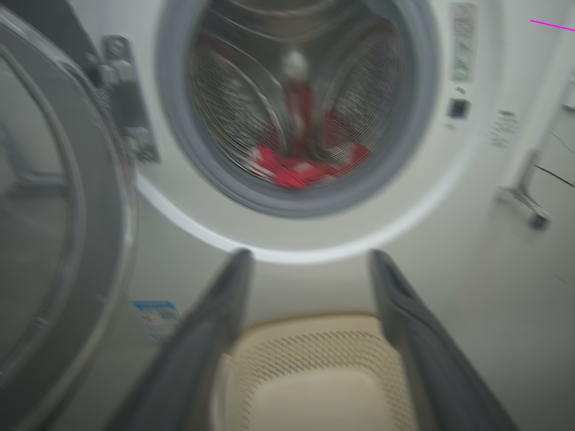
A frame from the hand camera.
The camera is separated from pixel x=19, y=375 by 0.219 metres.
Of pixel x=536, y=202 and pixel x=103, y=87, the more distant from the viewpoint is pixel x=536, y=202.
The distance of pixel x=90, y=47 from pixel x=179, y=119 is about 0.102 metres.
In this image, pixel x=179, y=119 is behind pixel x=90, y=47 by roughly 0.082 metres.
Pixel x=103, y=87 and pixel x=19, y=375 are 0.246 metres apart.
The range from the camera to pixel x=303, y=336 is 0.468 metres.
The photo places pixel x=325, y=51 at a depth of 0.570 metres.
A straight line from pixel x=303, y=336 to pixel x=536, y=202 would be 0.978 metres long.
